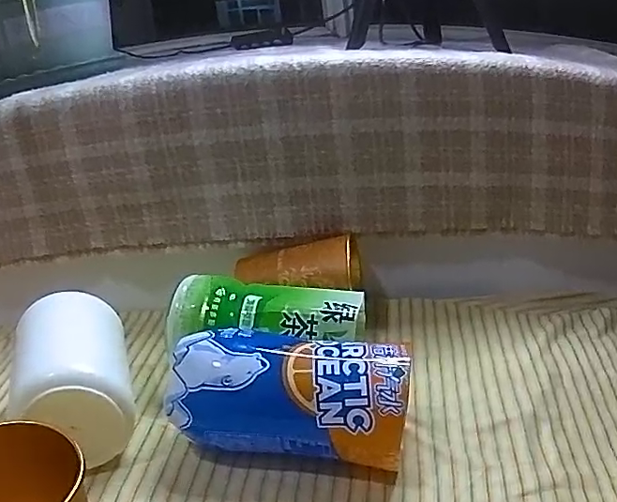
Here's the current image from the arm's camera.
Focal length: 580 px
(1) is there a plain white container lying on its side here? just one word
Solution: yes
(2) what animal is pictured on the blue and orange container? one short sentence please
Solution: it has a white polar bear on it.
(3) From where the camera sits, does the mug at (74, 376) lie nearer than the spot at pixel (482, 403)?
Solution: Yes.
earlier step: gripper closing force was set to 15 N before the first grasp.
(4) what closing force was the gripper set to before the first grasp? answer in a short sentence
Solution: the gripper closing force was set to 15 N.
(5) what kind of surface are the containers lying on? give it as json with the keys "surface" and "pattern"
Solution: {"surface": "cloth", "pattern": "striped"}
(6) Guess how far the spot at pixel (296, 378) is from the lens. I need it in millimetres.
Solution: 274
